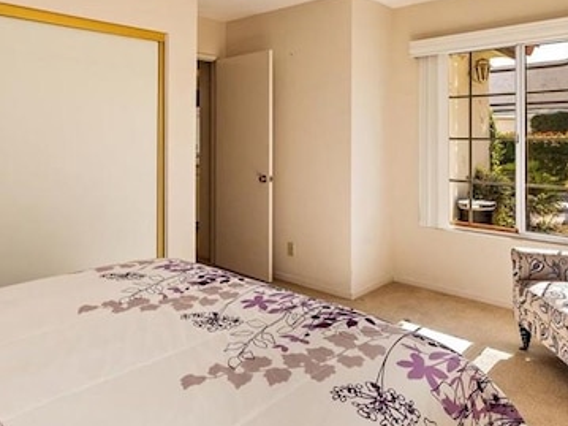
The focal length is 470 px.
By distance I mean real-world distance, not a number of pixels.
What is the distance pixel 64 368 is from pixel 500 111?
11.6 feet

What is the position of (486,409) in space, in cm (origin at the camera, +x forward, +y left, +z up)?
(125, -50, -48)

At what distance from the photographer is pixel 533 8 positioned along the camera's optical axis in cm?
328

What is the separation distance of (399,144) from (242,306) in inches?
111

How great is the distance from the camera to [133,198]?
3108 millimetres

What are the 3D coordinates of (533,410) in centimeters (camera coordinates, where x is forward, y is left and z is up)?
(231, -115, -90)

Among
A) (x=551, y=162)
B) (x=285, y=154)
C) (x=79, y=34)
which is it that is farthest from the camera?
(x=285, y=154)

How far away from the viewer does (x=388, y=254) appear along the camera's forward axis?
13.8 feet

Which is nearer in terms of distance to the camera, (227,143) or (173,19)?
(173,19)

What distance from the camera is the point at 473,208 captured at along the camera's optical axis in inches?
154

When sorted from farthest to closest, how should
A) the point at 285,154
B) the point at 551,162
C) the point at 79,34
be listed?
the point at 285,154, the point at 551,162, the point at 79,34

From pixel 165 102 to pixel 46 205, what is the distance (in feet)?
3.38

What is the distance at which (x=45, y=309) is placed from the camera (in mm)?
1566

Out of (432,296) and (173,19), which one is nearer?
(173,19)

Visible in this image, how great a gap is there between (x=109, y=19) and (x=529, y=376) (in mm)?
3157

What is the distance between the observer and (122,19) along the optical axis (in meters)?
2.86

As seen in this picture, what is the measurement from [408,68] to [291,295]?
9.39ft

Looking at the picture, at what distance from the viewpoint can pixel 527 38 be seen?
327 centimetres

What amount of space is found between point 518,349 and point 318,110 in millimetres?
2155

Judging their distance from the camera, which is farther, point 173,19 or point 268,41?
point 268,41

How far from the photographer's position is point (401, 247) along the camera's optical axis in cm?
419

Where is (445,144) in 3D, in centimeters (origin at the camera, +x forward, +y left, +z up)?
(387, -132, 57)

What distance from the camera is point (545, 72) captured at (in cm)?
339
